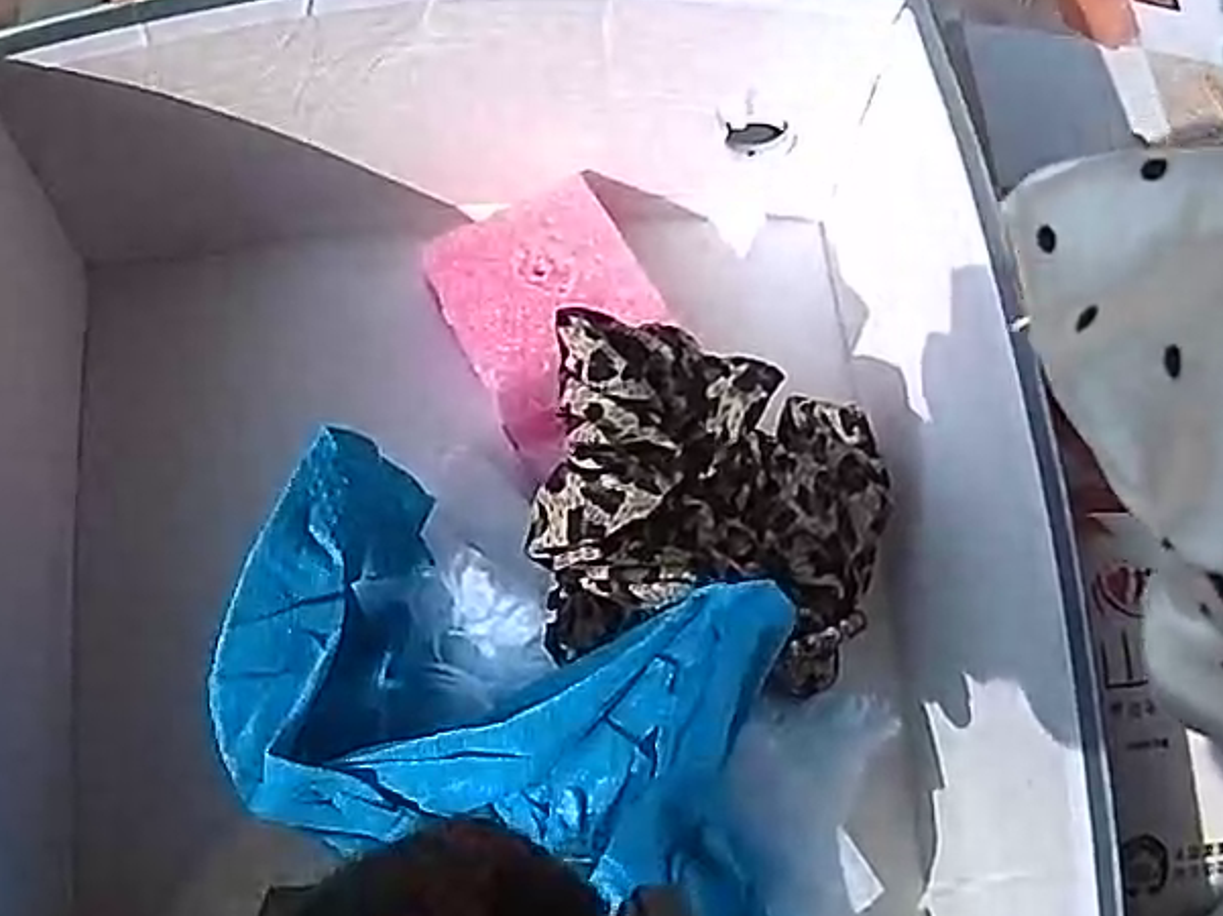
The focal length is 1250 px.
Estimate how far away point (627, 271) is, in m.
0.288
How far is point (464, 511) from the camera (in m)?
0.293
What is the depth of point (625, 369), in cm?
23.6
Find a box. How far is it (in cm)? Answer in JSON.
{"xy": [188, 202], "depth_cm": 29.5}
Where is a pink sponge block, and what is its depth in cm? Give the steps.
Position in the image: (538, 257)
Endpoints: (471, 363), (644, 272)
Apparent size = √((644 − 471)² + (363 − 272)²) = 195 px
Real size ≈ 4.7 cm
Depth = focal length × real size ÷ apparent size = 1250 × 4.7 ÷ 195 = 30.1 cm
